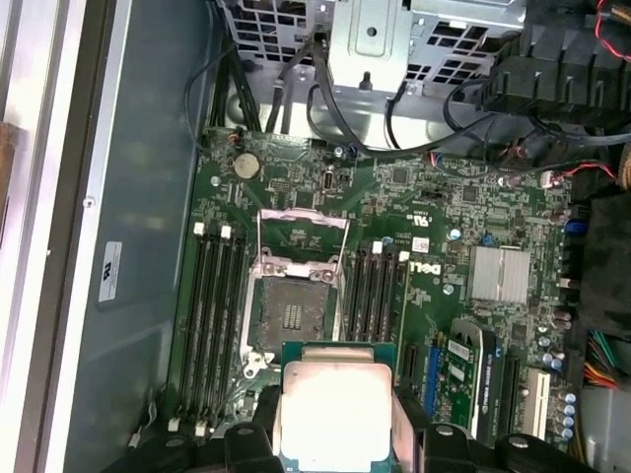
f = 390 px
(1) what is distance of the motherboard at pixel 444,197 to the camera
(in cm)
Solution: Somewhere near 31.5 cm.
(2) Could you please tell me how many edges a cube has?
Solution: Twelve edges
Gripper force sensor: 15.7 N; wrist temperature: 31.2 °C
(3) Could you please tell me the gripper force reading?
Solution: 15.7 N
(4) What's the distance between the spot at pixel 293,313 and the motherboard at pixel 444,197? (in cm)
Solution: About 15.2 cm.
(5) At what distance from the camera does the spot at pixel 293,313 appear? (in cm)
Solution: Close to 30.6 cm.
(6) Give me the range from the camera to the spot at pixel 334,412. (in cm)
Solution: Depth: 15.1 cm.
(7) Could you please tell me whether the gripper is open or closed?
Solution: Closed around a chip
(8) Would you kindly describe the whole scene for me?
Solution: The view looks down into an open metal computer case with a green circuit board inside. A gripper at the bottom edge holds a square chip with a shiny metal top, near a socket with its metal frame raised. Dark memory slots sit on both sides of the socket, and black cables run across the top of the case.
